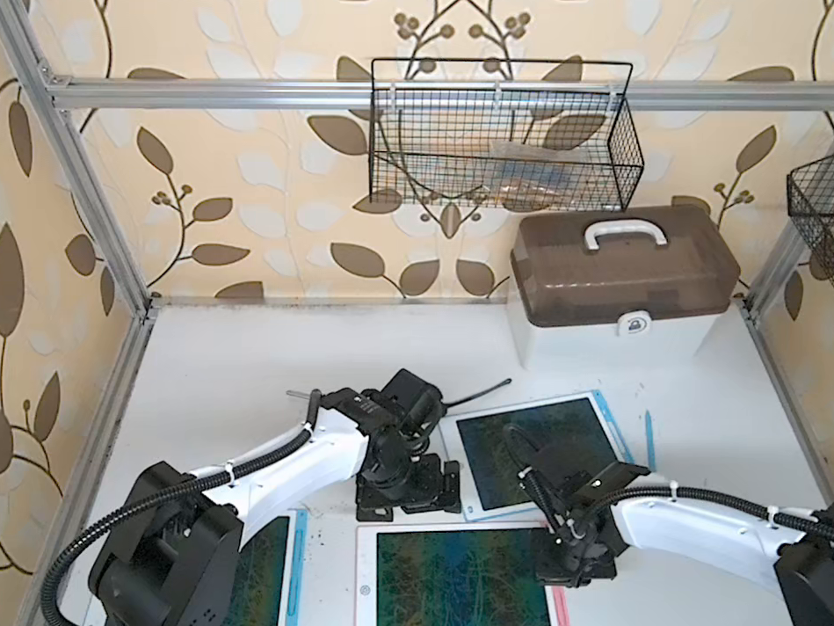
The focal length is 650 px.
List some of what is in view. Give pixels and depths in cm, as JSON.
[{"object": "brown lid storage box", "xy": [589, 297], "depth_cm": 109.4}]
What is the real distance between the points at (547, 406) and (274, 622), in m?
0.537
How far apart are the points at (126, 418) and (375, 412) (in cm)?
61.1
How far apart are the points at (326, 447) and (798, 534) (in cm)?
38.9
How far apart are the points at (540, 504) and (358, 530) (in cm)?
31.2
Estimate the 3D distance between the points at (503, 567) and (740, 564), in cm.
42.0
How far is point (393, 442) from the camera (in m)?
0.657
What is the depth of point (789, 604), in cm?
47.5
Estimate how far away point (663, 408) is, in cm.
107.6
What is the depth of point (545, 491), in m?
0.743
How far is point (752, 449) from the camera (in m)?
1.030
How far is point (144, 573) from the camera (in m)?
0.486
